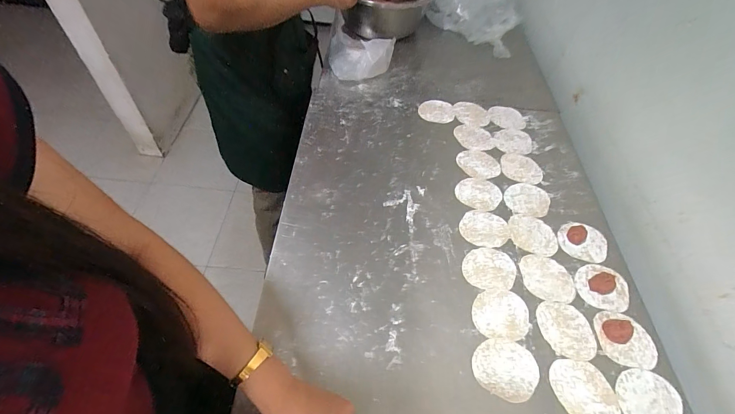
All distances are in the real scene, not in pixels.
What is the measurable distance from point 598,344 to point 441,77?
67.8 cm

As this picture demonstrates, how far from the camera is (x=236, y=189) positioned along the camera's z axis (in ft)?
5.25

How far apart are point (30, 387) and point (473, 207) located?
0.61 metres

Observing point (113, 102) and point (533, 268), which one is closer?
point (533, 268)

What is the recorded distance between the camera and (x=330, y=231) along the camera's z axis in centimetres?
58.8

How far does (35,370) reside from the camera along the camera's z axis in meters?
0.15

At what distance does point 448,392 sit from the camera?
1.476 ft

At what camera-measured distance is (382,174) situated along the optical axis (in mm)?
672

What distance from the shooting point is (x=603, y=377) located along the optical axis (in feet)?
1.57

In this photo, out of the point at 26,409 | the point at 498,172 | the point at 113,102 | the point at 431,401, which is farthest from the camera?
the point at 113,102

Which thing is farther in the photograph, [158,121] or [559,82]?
[158,121]

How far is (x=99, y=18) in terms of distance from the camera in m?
1.25

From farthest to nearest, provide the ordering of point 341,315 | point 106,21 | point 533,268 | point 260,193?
point 106,21 → point 260,193 → point 533,268 → point 341,315

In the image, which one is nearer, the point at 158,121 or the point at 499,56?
the point at 499,56

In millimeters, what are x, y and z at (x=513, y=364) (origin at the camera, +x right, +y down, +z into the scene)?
(203, 219, 478)

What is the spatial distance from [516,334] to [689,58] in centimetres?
65.7

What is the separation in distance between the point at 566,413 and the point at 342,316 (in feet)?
1.05

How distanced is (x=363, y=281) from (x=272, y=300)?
14.0cm

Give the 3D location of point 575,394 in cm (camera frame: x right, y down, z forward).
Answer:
(27.8, 25.1, 46.0)

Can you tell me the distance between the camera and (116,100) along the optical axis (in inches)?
57.85

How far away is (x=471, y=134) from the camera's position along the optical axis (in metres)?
0.76

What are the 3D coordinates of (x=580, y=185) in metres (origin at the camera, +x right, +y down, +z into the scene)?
(0.419, -0.043, 0.679)
